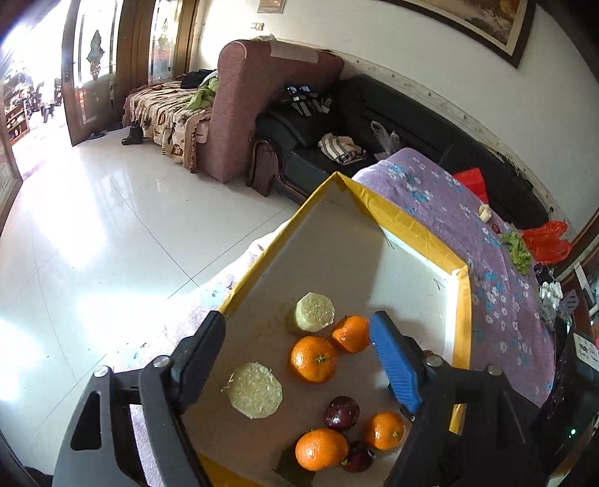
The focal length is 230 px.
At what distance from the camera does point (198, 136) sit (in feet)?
3.916

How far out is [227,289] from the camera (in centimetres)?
19.9

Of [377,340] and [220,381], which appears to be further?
[220,381]

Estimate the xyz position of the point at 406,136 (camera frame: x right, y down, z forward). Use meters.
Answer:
(0.683, -0.730, 1.215)

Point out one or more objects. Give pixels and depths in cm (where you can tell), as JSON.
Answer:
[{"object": "yellow-rimmed white tray", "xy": [419, 232], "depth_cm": 27.2}, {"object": "red bag", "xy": [547, 240]}, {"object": "sugarcane chunk", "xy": [255, 390], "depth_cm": 12.4}]

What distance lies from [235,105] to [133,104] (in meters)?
1.374

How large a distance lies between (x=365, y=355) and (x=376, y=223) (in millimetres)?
170

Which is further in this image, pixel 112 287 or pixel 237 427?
pixel 112 287

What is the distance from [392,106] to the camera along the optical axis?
1.181 m

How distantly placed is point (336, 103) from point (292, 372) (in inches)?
63.61

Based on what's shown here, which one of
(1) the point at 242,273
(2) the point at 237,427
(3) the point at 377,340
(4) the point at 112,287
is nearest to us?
(3) the point at 377,340

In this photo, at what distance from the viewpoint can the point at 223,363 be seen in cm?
15.2

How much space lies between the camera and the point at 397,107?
3.843 ft

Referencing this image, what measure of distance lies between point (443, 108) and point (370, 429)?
5.881ft

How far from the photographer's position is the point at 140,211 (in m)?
1.140

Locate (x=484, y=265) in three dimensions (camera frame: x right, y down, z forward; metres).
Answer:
(0.372, 0.026, 0.348)

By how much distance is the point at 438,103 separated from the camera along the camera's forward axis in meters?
1.133

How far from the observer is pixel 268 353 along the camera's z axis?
16.7 centimetres
